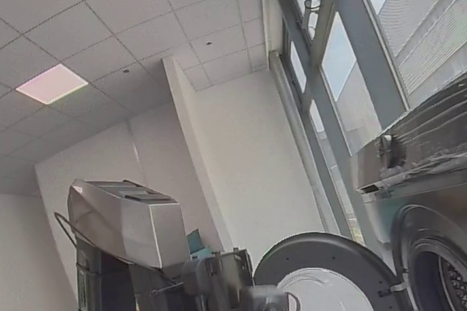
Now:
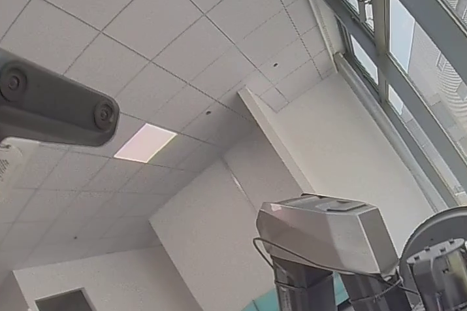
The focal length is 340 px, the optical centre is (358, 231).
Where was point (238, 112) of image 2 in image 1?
[157, 79]
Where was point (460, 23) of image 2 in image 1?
[391, 60]
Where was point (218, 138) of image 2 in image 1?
[128, 101]
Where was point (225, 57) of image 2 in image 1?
[160, 21]
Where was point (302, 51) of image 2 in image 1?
[239, 39]
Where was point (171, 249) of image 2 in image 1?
[49, 204]
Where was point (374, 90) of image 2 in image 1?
[298, 98]
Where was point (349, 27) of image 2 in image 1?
[291, 29]
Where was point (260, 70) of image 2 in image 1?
[192, 45]
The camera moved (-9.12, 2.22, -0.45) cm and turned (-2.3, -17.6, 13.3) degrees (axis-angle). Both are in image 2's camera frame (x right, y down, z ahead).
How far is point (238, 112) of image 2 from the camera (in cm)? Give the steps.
Same point in image 1: (157, 79)
Lens distortion: too large to triangulate
Estimated depth ≈ 415.7 cm
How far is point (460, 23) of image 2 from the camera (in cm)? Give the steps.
Same point in image 1: (391, 60)
Lens distortion: too large to triangulate
Estimated depth ≈ 154.2 cm
